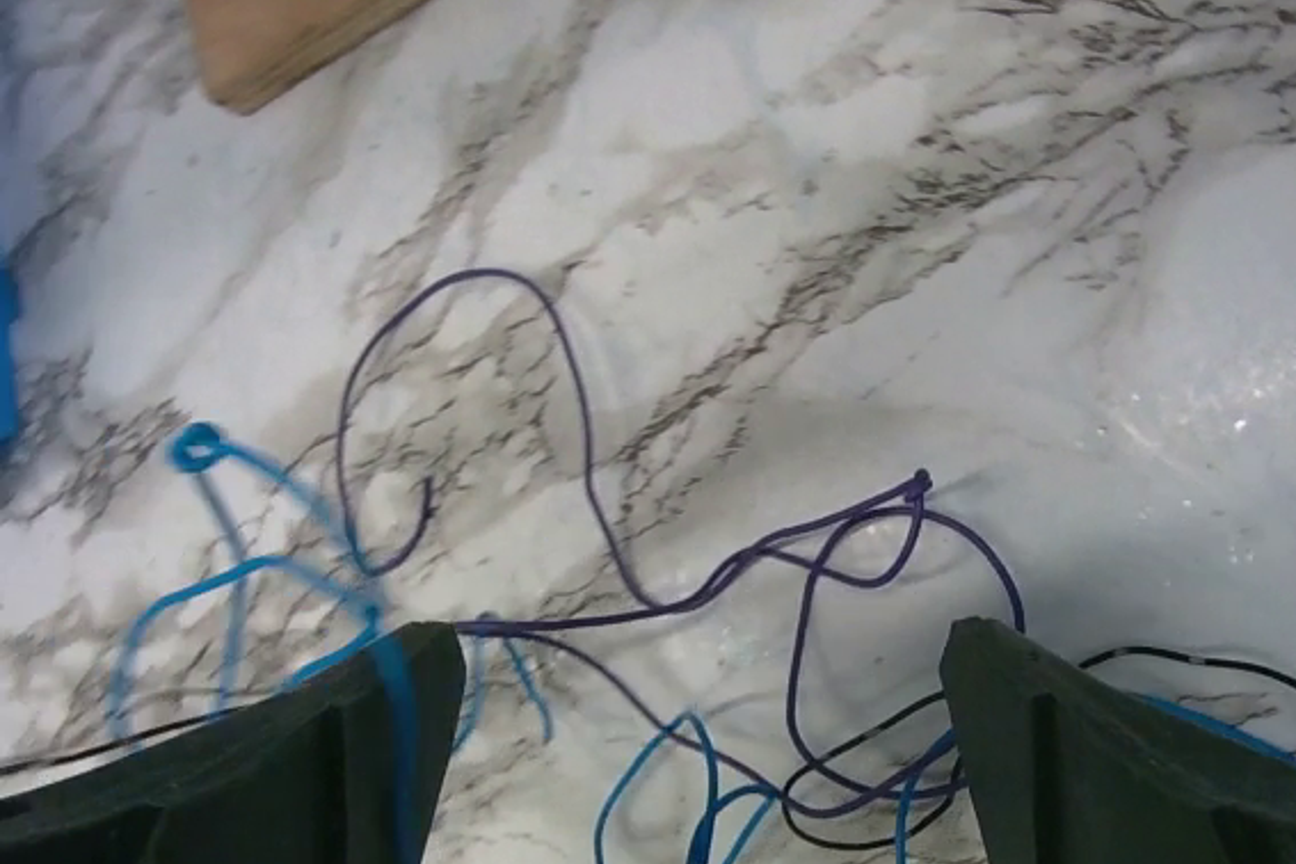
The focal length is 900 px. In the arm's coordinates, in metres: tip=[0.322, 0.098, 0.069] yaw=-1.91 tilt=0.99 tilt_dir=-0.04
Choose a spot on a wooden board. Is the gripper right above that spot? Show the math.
Wooden board: at (266, 26)
Going straight down, the gripper lands at: (816, 622)
Gap right in the image ≈ -0.157 m
Gap up in the image ≈ 0.171 m
Image right, in the arm's axes = (cos(yaw), sin(yaw)) = (cos(-1.91), sin(-1.91)) = (-0.333, -0.943)
Image up, in the arm's axes = (-sin(yaw), cos(yaw)) = (0.943, -0.333)
Move = gap right × image right + gap up × image up = -0.157 × (-0.333, -0.943) + 0.171 × (0.943, -0.333) = (0.214, 0.091) m
Goal = tip + move = (0.322, 0.098) + (0.214, 0.091) = (0.536, 0.189) m
Length of the move = √(0.214² + 0.091²) = 0.233 m
Lined up (within 0.02 m)? 0.233 ≥ 0.02, so no
